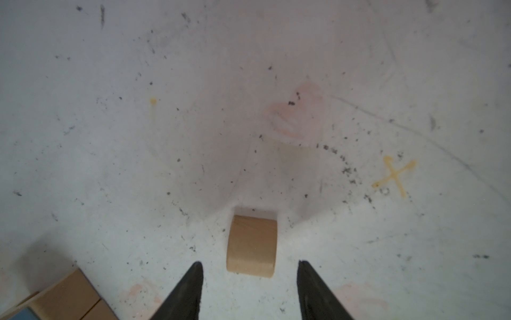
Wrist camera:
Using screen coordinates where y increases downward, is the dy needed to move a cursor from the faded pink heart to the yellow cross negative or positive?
positive

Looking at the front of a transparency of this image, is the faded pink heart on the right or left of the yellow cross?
left

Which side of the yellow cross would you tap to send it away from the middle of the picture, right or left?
left

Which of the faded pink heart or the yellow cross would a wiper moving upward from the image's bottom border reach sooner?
the yellow cross

